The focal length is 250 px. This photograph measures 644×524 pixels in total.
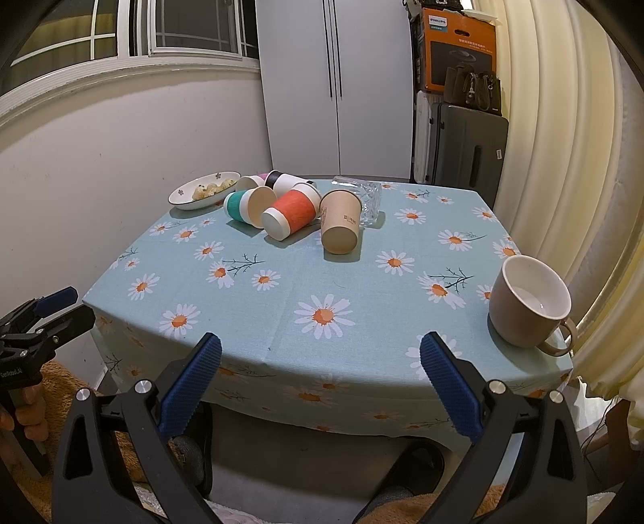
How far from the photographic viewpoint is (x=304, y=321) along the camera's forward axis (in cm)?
27.3

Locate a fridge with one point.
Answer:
(338, 89)

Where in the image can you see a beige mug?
[529,306]

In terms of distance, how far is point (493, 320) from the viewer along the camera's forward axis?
8.74 inches

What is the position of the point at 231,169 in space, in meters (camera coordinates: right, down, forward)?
(-0.499, -0.568, 1.274)

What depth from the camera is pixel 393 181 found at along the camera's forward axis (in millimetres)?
1629

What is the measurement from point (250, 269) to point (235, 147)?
1221mm

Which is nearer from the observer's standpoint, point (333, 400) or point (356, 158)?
point (333, 400)

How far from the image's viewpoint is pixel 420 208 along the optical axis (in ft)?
1.517

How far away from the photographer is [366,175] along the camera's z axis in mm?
1644

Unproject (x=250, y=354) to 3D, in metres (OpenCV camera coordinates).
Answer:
(-0.072, 0.090, 0.241)

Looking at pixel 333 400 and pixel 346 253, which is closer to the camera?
pixel 333 400

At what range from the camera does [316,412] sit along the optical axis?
299 mm

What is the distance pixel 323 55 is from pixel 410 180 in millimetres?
1059

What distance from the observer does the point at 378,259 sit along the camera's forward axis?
13.67 inches

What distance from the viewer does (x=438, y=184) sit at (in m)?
1.127

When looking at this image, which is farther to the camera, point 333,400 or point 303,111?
point 303,111

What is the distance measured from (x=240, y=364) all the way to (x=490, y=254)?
39.9cm

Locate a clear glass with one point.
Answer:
(368, 200)

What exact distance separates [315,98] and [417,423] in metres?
1.720
